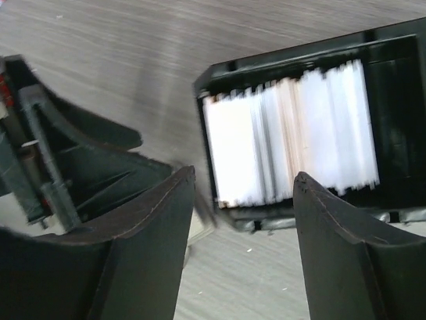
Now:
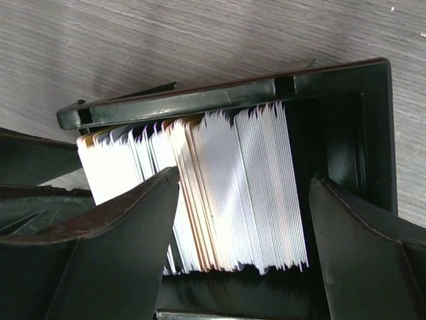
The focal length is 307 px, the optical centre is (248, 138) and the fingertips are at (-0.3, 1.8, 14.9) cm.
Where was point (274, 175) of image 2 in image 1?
[353, 114]
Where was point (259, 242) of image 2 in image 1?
[340, 168]
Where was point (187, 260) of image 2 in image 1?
[282, 185]
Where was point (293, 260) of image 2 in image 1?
[366, 180]
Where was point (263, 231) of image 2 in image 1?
[343, 158]
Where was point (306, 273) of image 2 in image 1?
[376, 188]
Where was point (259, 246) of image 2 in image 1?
[339, 171]
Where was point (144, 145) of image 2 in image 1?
[257, 98]
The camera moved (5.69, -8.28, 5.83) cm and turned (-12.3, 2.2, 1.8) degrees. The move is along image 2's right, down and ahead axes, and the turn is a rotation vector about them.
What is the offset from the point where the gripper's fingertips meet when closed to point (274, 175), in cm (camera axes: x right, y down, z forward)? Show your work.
In image 1: (353, 114)
Lens distortion: small
Corrected for the turn = (353, 114) rotated by (12.3, -2.2, -1.8) degrees = (342, 43)
Disparity in y = 43 - 175 = -132 px
Pixels from centre = 43 - 138 = -95 px
Depth = (focal length · move down - pixels from centre · move ahead) / disparity = (307 · (-8.28) - (-95) · 5.83) / (-132) = (-2541.96 - (-553.85)) / (-132) = -1988.11 / (-132) = 15.1 cm
Right of the camera = (x - centre x) · depth / focal length = (274 - 248) · 15.1 / 307 = 1.3 cm
Down from the camera = (y - centre y) · depth / focal length = (175 - 138) · 15.1 / 307 = 1.8 cm
From the fingertips = (right, down, depth) - fingertips = (1.3, 1.8, 15.1) - (-0.3, 1.8, 14.9) = (1.6, 0.0, 0.2) cm
Between the fingers? yes
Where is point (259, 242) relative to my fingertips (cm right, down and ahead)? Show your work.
In image 1: (340, 168)
Lens distortion: small
Corrected for the turn = (340, 168) rotated by (12.3, -2.2, -1.8) degrees = (327, 99)
Disparity in y = 99 - 242 = -143 px
Pixels from centre = 99 - 138 = -39 px
Depth = (focal length · move down - pixels from centre · move ahead) / disparity = (307 · (-8.28) - (-39) · 5.83) / (-143) = (-2541.96 - (-227.37)) / (-143) = -2314.59 / (-143) = 16.2 cm
Right of the camera = (x - centre x) · depth / focal length = (259 - 248) · 16.2 / 307 = 0.6 cm
Down from the camera = (y - centre y) · depth / focal length = (242 - 138) · 16.2 / 307 = 5.5 cm
From the fingertips = (right, down, depth) - fingertips = (0.6, 5.5, 16.2) - (-0.3, 1.8, 14.9) = (0.9, 3.7, 1.3) cm
Between the fingers? no
